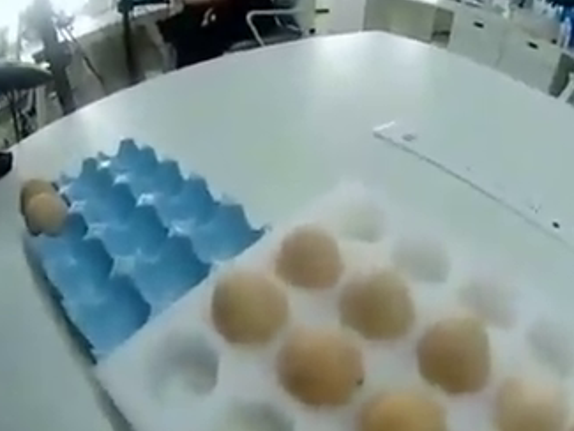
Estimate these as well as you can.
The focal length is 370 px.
Q1. Depth check: is the white tray near (x=168, y=378) in front of the blue egg tray near (x=128, y=265) from the camera's point of view? Return a boolean.
A1. true

Q2. Depth check: is pixel (x=317, y=18) in front of pixel (x=98, y=341) from the camera's point of view? Return a boolean.
A2. false

Q3. Depth check: is pixel (x=135, y=94) in front of pixel (x=451, y=120) from the camera's point of view? Return a boolean.
A3. false

